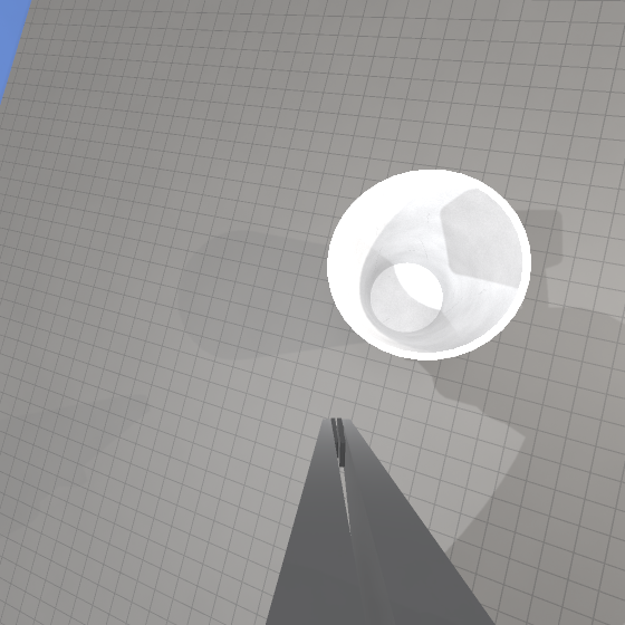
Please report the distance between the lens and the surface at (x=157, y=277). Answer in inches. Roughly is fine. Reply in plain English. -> The surface at (x=157, y=277) has a depth from the camera of 12 inches.
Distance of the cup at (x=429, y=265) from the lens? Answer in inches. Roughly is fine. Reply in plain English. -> In camera coordinates, the cup at (x=429, y=265) has a depth of 9 inches.
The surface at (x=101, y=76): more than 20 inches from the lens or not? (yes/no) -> no
